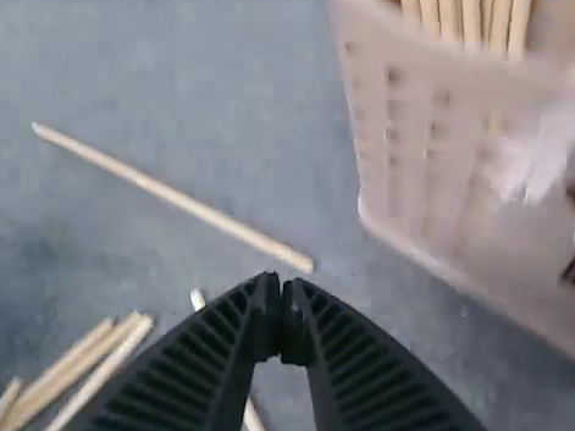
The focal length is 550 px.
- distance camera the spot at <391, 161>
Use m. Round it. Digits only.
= 0.20
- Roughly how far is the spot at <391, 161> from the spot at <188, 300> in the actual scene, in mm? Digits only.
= 134
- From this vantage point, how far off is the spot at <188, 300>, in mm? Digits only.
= 278
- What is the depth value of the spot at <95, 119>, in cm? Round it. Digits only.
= 34
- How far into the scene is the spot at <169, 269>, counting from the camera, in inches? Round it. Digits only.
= 11
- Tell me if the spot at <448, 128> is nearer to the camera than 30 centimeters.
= yes
